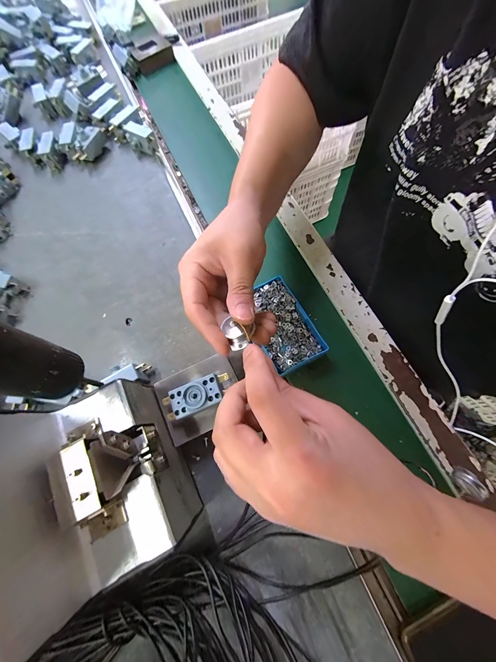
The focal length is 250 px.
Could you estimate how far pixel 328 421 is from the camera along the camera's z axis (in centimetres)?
15.3

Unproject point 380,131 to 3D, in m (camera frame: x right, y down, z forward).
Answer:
(0.125, -0.190, 0.239)

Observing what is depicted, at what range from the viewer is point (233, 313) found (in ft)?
0.584

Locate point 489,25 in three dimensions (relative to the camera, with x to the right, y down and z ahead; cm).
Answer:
(14.1, -17.8, 14.6)

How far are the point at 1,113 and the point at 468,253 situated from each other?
2.253ft

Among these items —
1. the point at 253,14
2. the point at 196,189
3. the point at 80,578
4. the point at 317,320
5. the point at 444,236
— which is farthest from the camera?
the point at 253,14

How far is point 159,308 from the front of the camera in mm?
312

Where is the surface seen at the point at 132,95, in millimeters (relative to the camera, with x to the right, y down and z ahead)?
(-238, -482, 514)

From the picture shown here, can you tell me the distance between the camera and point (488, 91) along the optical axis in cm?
15.7

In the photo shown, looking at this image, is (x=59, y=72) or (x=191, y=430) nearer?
(x=191, y=430)

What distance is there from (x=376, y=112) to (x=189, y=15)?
4.001ft

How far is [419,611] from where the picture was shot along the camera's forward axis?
0.733 feet

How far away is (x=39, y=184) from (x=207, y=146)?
0.275 meters

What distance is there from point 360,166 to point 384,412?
0.289 m

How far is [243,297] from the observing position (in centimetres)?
18.3

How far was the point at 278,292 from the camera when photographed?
0.318 m

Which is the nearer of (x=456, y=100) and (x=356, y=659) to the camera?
(x=456, y=100)

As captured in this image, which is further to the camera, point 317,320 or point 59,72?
point 59,72

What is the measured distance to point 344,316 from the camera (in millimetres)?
326

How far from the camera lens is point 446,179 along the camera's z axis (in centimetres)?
20.3

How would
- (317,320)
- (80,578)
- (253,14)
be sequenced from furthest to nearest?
1. (253,14)
2. (317,320)
3. (80,578)

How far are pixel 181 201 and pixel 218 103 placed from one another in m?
0.228

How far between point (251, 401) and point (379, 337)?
24.1 centimetres
